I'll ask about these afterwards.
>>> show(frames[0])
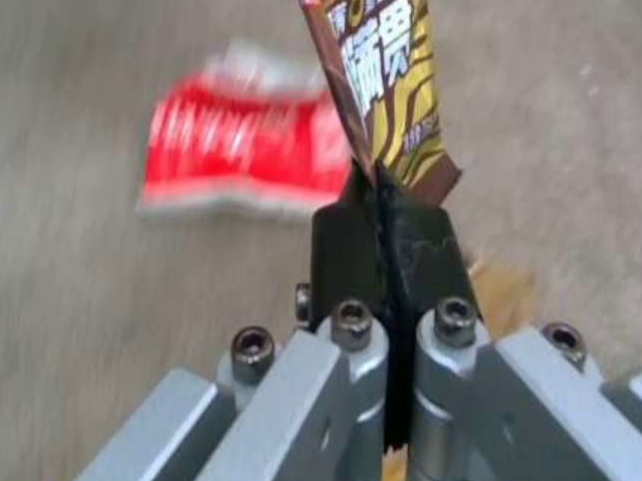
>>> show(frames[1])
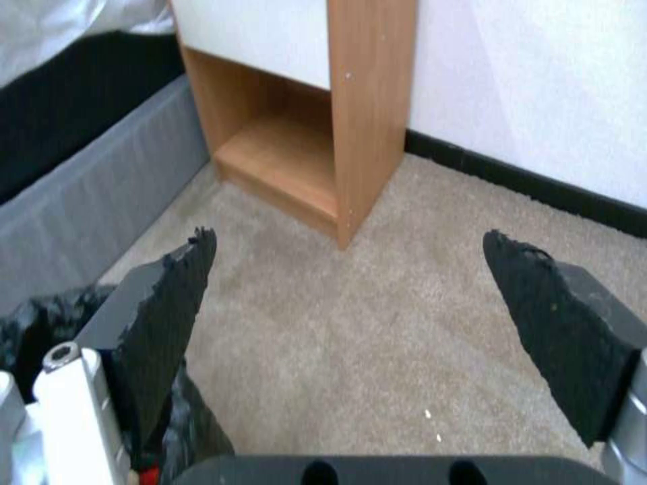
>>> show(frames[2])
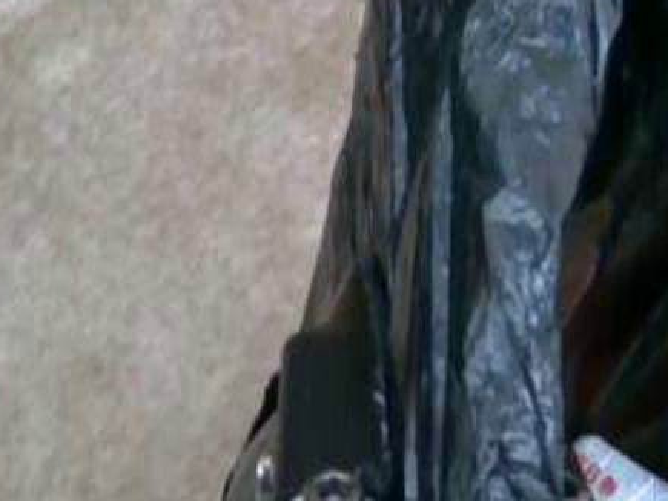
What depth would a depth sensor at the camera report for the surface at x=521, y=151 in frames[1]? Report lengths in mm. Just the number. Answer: 714
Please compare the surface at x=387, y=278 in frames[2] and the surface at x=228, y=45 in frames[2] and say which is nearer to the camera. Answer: surface at x=387, y=278 in frames[2]
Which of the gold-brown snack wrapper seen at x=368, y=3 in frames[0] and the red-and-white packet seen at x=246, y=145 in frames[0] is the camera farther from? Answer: red-and-white packet
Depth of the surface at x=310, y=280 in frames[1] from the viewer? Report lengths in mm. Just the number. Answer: 663
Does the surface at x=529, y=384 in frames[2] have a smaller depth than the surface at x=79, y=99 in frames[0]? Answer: Yep
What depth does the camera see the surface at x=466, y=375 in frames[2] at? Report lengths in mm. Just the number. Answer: 92
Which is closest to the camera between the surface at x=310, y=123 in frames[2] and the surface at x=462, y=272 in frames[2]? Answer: surface at x=462, y=272 in frames[2]
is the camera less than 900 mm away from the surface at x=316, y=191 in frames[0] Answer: Yep
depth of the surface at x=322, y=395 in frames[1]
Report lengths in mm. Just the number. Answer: 530
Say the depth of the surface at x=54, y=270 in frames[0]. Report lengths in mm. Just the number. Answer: 290
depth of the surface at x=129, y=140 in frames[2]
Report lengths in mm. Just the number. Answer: 453
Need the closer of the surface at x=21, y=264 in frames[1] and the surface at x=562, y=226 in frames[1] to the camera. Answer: surface at x=21, y=264 in frames[1]
